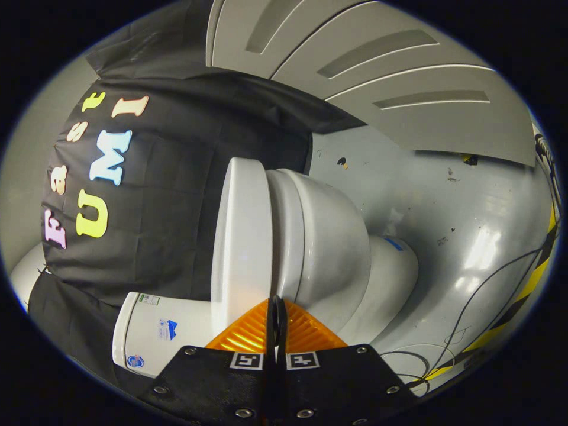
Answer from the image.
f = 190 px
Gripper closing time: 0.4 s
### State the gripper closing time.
0.4 s

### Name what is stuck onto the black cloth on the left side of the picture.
Colourful cut-out letters

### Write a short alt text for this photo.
Fisheye wrist-camera view of a white toilet

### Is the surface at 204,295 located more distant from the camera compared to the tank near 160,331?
Yes

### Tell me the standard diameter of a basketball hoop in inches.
18 inches

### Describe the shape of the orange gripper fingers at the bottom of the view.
They are roughly triangular wedges with ridged surfaces, meeting in the middle.

